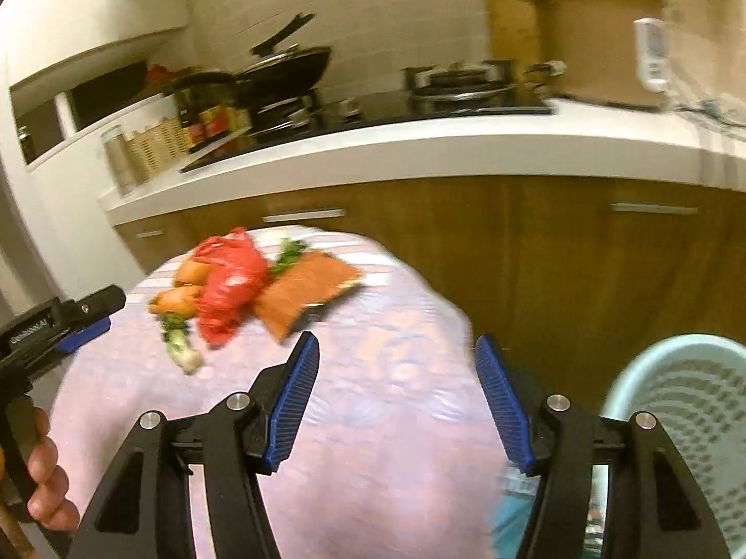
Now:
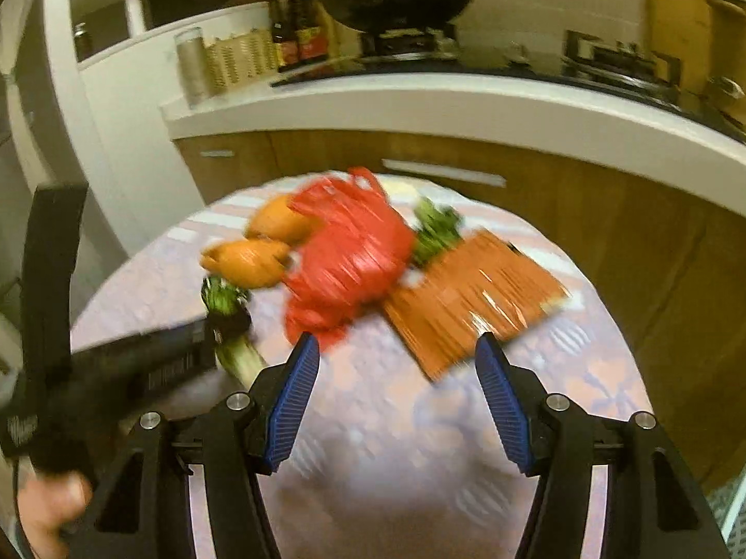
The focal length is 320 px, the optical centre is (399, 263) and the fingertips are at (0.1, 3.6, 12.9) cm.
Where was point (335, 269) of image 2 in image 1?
[219, 290]
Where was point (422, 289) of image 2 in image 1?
[271, 292]
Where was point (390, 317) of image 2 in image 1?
[257, 314]
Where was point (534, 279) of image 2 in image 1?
[338, 271]
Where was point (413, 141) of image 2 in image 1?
[280, 198]
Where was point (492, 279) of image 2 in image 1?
[311, 277]
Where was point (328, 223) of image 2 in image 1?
[214, 264]
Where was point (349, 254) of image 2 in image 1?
[225, 280]
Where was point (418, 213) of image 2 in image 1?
[281, 249]
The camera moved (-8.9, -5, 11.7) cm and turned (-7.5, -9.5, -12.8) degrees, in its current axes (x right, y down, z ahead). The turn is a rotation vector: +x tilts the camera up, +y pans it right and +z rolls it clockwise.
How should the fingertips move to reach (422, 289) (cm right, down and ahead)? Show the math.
Match in image 1: (271, 292)
Lens distortion: too large to triangulate
Estimated depth ≈ 18.8 cm
Right of the camera = (x − centre x) × depth ÷ focal length = (422 − 399) × 18.8 ÷ 320 = 1.4 cm
Down from the camera = (y − centre y) × depth ÷ focal length = (289 − 263) × 18.8 ÷ 320 = 1.5 cm
Offset = (right, down, depth) − fingertips = (1.4, 1.5, 18.8) − (0.1, 3.6, 12.9) = (1.3, -2.1, 5.9) cm
Between the fingers? no
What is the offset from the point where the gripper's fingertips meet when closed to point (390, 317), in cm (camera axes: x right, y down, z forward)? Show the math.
Match in image 1: (257, 314)
Lens distortion: too large to triangulate
Estimated depth ≈ 19.9 cm
Right of the camera = (x − centre x) × depth ÷ focal length = (390 − 399) × 19.9 ÷ 320 = -0.6 cm
Down from the camera = (y − centre y) × depth ÷ focal length = (317 − 263) × 19.9 ÷ 320 = 3.4 cm
Offset = (right, down, depth) − fingertips = (-0.6, 3.4, 19.9) − (0.1, 3.6, 12.9) = (-0.7, -0.2, 7.0) cm
Between the fingers? no
